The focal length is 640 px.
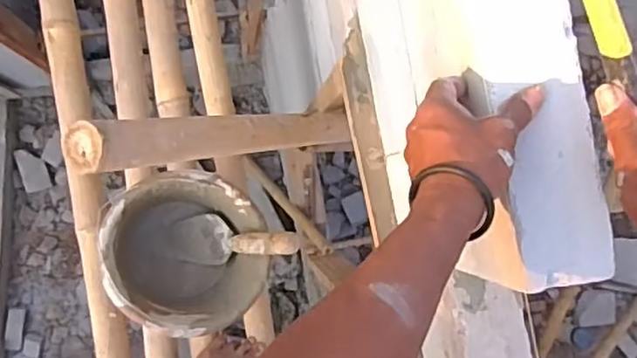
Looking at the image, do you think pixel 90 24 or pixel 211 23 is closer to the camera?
pixel 211 23

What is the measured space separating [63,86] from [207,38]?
0.907ft

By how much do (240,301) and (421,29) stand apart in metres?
0.592

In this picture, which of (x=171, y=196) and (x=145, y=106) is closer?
(x=171, y=196)

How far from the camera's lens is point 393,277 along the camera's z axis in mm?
376

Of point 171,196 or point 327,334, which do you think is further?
point 171,196

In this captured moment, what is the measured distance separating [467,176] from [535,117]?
0.340ft

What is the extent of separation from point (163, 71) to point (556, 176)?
88.8 cm

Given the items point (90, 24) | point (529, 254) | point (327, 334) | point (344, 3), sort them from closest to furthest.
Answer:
1. point (327, 334)
2. point (529, 254)
3. point (344, 3)
4. point (90, 24)

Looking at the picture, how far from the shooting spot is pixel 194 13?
1205 mm

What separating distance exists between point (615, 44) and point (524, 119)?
3.13 inches

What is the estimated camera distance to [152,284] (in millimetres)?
1168

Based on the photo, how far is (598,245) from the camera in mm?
502

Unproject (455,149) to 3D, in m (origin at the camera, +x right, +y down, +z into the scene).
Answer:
(0.092, -0.020, 0.434)

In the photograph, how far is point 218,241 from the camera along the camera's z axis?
3.711ft

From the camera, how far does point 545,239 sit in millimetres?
493

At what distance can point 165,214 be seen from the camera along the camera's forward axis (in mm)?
1148

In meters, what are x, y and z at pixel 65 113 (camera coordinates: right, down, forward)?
(-0.462, -0.120, 1.175)

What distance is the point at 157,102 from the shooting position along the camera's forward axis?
1.209m

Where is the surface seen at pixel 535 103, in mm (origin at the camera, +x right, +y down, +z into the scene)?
(162, -56, 481)

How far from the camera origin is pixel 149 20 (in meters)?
1.215

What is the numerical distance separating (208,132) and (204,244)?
0.381 metres

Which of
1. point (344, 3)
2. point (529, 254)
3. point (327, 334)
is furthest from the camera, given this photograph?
point (344, 3)
